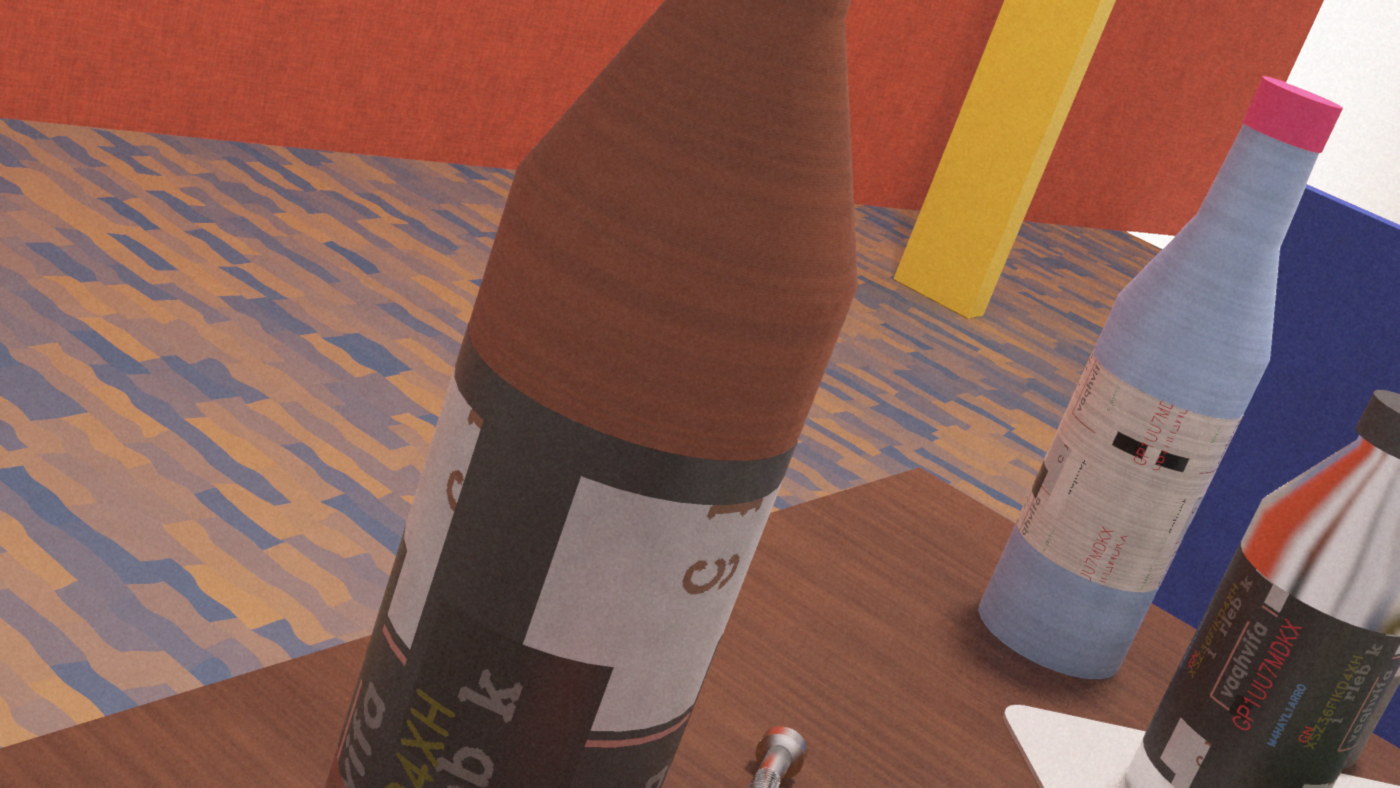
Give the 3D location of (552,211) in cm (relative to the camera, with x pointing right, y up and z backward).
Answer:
(-2.9, 3.6, -34.8)

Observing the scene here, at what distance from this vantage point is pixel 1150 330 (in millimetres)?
641

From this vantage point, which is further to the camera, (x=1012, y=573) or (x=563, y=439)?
(x=1012, y=573)

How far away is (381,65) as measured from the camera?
3.335 m

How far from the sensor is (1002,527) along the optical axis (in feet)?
2.623

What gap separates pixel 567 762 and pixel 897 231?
3.972 metres

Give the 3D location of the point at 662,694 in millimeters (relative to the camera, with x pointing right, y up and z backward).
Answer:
(-8, -65, -384)

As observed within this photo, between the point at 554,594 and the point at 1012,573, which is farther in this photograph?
the point at 1012,573

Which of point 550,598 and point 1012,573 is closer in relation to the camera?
point 550,598

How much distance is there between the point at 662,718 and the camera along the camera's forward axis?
38.9 centimetres

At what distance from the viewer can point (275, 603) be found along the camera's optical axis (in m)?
1.854

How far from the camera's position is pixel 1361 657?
0.557m

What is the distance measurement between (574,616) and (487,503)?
0.097 feet

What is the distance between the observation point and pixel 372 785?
0.395m

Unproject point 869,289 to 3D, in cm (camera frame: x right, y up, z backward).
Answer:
(35.7, 22.0, -373.3)

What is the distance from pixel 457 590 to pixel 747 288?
0.299 ft

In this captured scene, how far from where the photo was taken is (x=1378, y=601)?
550mm

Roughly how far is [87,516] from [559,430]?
1.660 meters

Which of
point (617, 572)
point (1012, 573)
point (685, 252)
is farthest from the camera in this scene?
point (1012, 573)

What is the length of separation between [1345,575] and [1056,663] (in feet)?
0.501

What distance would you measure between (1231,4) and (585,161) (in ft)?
16.527

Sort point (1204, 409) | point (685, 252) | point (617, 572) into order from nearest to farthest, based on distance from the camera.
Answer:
point (685, 252) < point (617, 572) < point (1204, 409)

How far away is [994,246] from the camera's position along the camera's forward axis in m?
3.718
